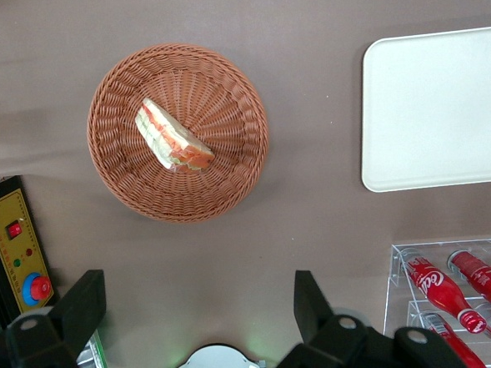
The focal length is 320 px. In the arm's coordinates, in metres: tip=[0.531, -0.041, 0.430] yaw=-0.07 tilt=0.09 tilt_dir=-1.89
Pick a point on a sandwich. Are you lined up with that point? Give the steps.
Sandwich: at (172, 137)
Spot straight below the gripper: (223, 142)
Error right in the picture ≈ -0.069 m
Error up in the picture ≈ 0.024 m
Picture right, in the arm's axes = (cos(yaw), sin(yaw)) = (cos(-0.07), sin(-0.07)) = (0.998, -0.070)
Picture up, in the arm's axes = (-sin(yaw), cos(yaw)) = (0.070, 0.998)
Move = error right × picture right + error up × picture up = -0.069 × (0.998, -0.070) + 0.024 × (0.070, 0.998) = (-0.067, 0.029) m
New position = tip + move = (0.531, -0.041) + (-0.067, 0.029) = (0.464, -0.012) m
Length of the move = √((-0.067)² + 0.029²) = 0.073 m
Lined up (within 0.02 m)? 0.073 ≥ 0.02, so no
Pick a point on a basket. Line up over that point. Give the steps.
Basket: at (117, 159)
Spot straight below the gripper: (223, 142)
Error right in the picture ≈ -0.185 m
Error up in the picture ≈ -0.027 m
Picture right, in the arm's axes = (cos(yaw), sin(yaw)) = (cos(-0.07), sin(-0.07)) = (0.998, -0.070)
Picture up, in the arm's axes = (-sin(yaw), cos(yaw)) = (0.070, 0.998)
Move = error right × picture right + error up × picture up = -0.185 × (0.998, -0.070) + (-0.027) × (0.070, 0.998) = (-0.187, -0.014) m
New position = tip + move = (0.531, -0.041) + (-0.187, -0.014) = (0.344, -0.055) m
Length of the move = √((-0.187)² + (-0.014)²) = 0.188 m
Already lined up (within 0.02 m)? 0.188 ≥ 0.02, so no
